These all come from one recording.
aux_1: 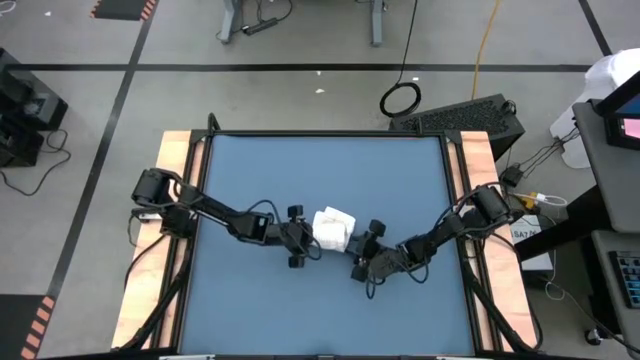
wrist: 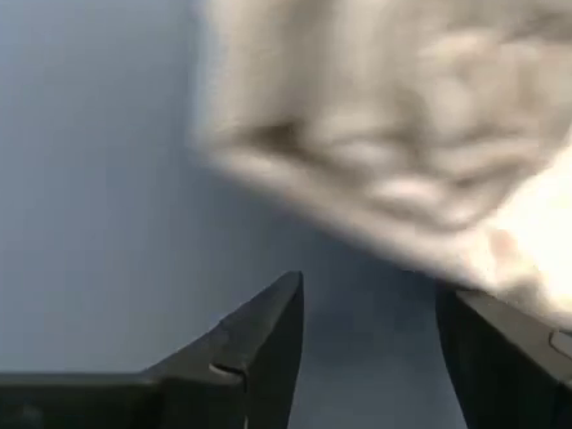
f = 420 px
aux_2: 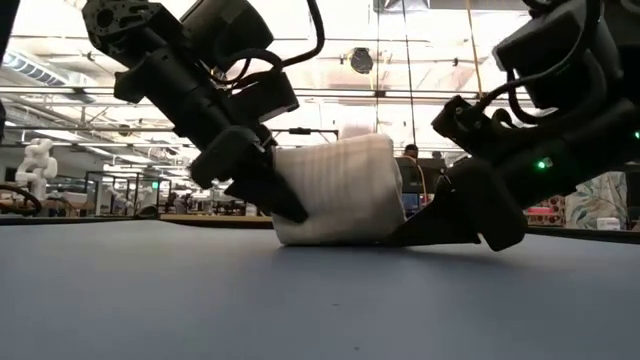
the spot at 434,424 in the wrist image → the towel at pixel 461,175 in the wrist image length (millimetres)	69
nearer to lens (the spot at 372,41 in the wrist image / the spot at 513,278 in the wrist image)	spot at 372,41 in the wrist image
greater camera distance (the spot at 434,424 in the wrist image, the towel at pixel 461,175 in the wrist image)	spot at 434,424 in the wrist image
